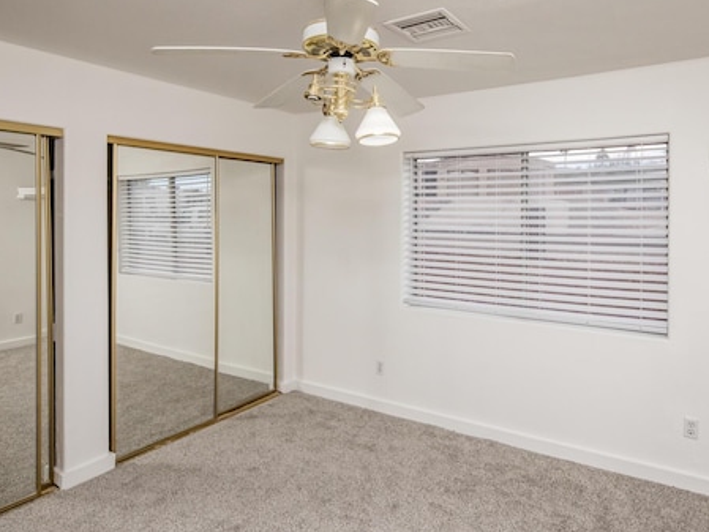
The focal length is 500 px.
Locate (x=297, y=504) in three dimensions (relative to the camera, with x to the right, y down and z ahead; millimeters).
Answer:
(-291, 1259, 2693)

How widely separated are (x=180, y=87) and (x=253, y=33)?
129cm

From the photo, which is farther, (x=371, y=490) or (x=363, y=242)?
(x=363, y=242)

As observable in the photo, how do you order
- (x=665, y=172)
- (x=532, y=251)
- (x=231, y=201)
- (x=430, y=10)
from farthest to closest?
1. (x=231, y=201)
2. (x=532, y=251)
3. (x=665, y=172)
4. (x=430, y=10)

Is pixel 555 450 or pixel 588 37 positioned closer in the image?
pixel 588 37

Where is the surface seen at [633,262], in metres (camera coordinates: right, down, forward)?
(1.69, -0.02, 2.87)

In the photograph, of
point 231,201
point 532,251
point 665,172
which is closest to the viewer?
point 665,172

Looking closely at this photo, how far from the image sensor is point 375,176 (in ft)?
12.6

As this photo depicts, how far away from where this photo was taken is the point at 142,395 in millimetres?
3448

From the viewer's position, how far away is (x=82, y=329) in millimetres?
3044

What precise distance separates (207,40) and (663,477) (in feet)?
11.2

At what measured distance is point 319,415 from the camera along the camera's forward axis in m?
3.86

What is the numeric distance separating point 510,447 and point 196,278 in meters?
2.50

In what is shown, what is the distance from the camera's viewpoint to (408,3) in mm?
1986

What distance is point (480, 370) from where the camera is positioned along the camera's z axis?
3431 mm

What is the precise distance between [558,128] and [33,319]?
3.25m

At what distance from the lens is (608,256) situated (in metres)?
2.95

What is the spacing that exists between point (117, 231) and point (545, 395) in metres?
2.90

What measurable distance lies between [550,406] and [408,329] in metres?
1.14

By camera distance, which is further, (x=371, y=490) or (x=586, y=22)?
(x=371, y=490)

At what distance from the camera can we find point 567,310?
3142mm

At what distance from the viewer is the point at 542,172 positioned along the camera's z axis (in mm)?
3181

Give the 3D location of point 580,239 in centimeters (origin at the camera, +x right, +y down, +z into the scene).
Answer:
(144, -17, 306)
